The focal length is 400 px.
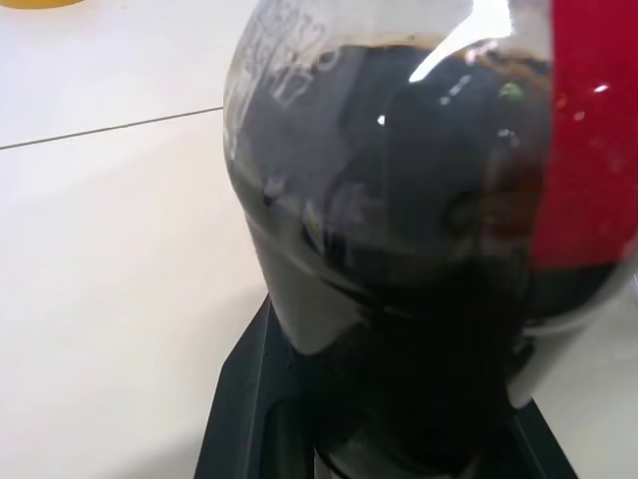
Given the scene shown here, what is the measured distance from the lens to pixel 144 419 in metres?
0.117

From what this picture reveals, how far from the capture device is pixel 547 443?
0.204ft

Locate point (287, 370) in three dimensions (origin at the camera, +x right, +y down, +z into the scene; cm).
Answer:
(-0.5, 2.2, 6.5)

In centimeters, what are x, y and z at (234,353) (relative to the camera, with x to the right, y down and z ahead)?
(-1.5, 2.0, 7.0)

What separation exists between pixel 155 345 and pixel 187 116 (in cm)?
14.8

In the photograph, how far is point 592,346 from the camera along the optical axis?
0.453 ft

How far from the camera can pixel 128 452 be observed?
0.364ft

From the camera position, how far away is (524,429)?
6.4cm

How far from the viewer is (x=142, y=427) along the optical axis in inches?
4.55

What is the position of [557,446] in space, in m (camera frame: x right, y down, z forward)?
(0.039, 0.033, 0.063)

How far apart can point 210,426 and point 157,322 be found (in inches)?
3.52

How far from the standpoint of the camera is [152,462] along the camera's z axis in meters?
0.110

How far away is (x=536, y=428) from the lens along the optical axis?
65 mm

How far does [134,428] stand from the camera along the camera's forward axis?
11.5cm
